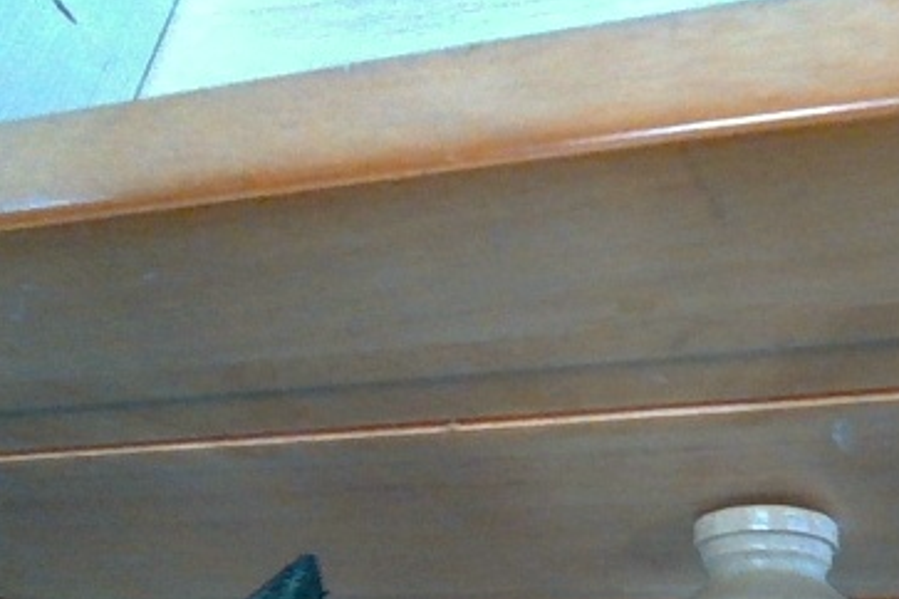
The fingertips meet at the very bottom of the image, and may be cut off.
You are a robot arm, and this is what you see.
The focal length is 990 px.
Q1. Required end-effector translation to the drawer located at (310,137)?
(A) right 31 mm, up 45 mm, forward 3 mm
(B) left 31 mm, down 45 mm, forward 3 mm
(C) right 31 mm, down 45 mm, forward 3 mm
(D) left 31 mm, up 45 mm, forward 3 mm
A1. (D) left 31 mm, up 45 mm, forward 3 mm

